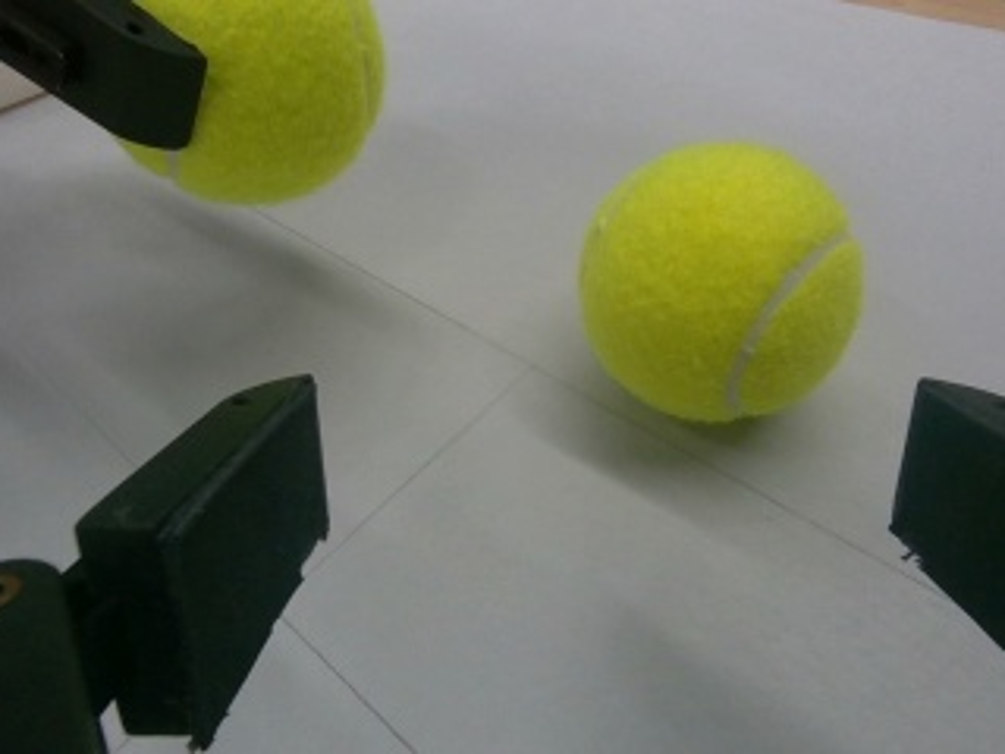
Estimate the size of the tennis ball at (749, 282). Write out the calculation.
Real size: about 6.0 cm
Edges: (582, 282), (862, 282)
Size in the image = 862 - 582 = 280 px
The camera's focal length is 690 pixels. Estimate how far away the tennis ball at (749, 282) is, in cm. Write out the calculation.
Distance from the camera = focal length * real size / size in the image = 690 * 6.0 / 280 = 14.8 cm
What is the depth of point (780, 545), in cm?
15.7
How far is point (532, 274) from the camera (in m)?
0.23
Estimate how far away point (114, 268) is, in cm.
24.4
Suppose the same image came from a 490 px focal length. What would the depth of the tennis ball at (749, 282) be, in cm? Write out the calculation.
Distance from the camera = focal length * real size / size in the image = 490 * 6.0 / 280 = 10.5 cm
